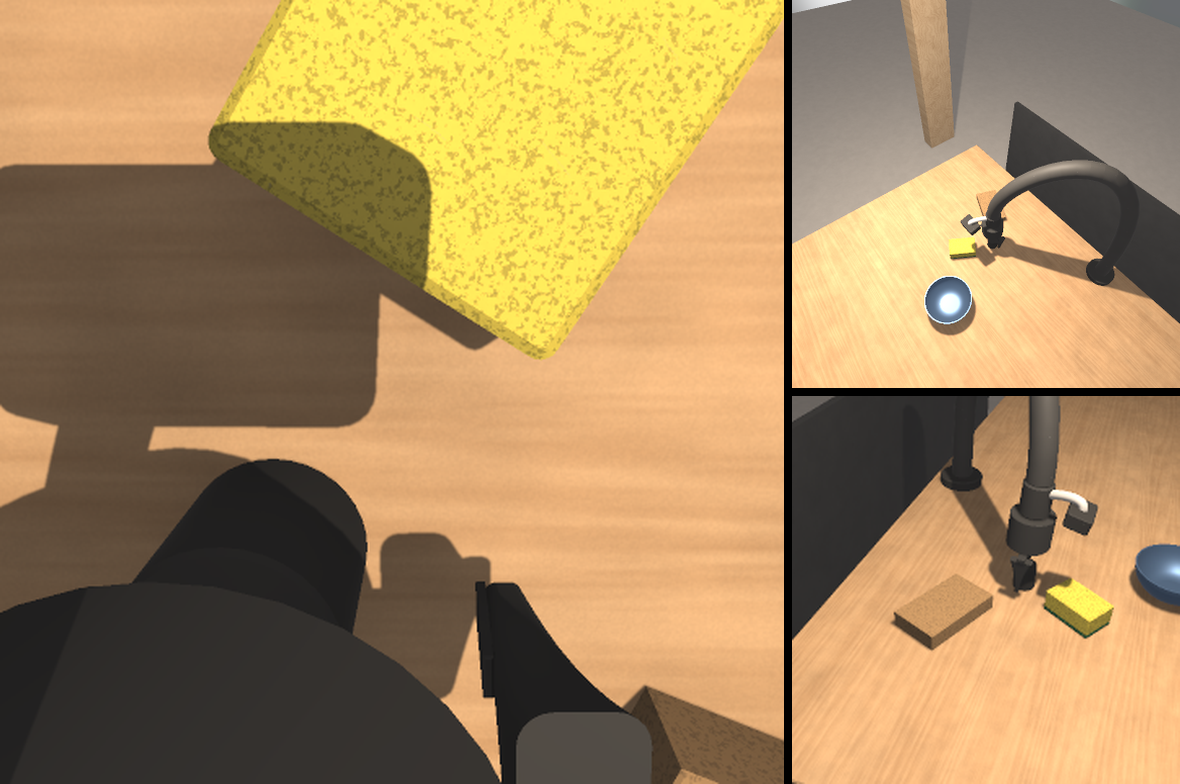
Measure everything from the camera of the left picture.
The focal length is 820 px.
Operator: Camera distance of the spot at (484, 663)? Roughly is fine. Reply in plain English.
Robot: The depth of the spot at (484, 663) is 12 cm.
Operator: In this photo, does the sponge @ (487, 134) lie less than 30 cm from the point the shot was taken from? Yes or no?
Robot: Yes
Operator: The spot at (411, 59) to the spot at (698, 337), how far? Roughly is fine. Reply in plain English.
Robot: The straight-line distance between the spot at (411, 59) and the spot at (698, 337) is 8 cm.
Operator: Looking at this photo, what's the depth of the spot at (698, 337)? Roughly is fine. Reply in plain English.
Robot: The camera sees the spot at (698, 337) at a depth of 15 cm.
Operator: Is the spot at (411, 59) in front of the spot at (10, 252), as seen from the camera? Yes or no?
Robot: Yes
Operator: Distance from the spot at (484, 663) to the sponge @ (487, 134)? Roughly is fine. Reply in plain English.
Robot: The vector from the sponge @ (487, 134) to the spot at (484, 663) has a length of 8 cm.
